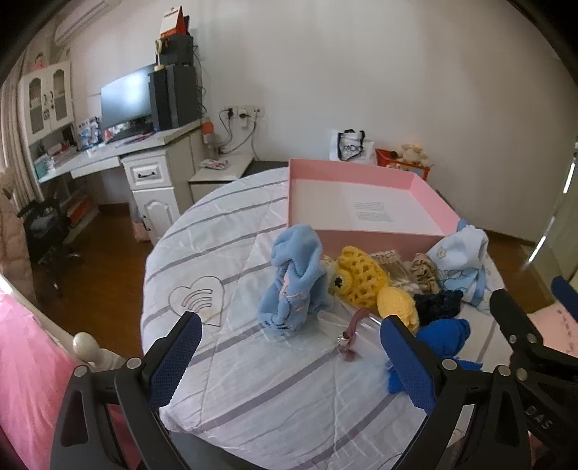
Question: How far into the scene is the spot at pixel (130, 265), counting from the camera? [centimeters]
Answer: Approximately 117.5 centimeters.

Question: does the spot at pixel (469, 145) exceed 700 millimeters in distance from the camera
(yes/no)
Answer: yes

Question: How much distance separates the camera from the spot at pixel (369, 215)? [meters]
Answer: 0.368 meters, roughly.

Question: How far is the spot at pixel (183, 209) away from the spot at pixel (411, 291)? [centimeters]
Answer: That's roughly 114.5 centimeters.

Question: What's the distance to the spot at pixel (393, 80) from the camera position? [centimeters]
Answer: Roughly 91.8 centimeters.

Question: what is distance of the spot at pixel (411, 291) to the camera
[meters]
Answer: Depth: 0.220 meters.

